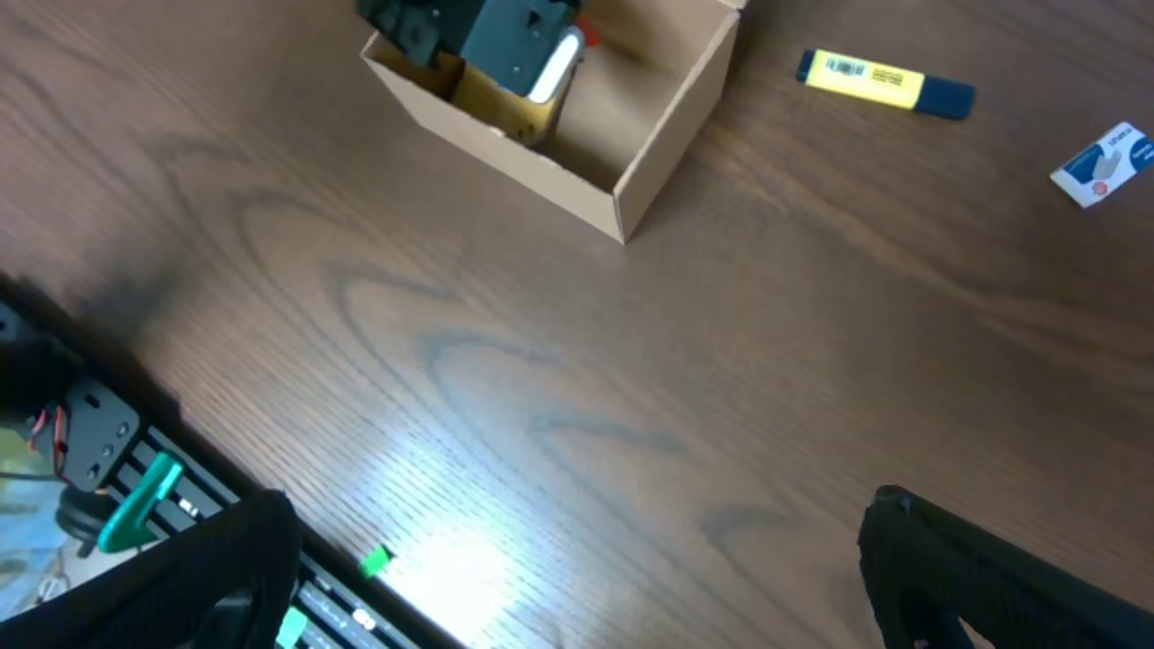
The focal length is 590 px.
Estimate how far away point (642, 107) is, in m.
0.44
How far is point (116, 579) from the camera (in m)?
0.07
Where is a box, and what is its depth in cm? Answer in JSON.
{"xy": [642, 98], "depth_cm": 43.9}
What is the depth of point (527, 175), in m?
0.41
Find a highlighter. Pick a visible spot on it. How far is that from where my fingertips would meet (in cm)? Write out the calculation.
Where the fingertips would meet: pixel (570, 536), depth ≈ 9.5 cm
Highlighter: pixel (924, 92), depth ≈ 39.8 cm
Forward = object depth - fingertip depth = 39.8 - 9.5 = 30.3 cm
Right of the fingertips ≈ 24.2 cm
Down from the fingertips ≈ -19.2 cm
Straight-line distance = √(forward² + right² + down²) = √(30.3² + 24.2² + (-19.2)²) = 43.3 cm
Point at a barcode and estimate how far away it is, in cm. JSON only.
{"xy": [851, 69], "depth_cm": 40.9}
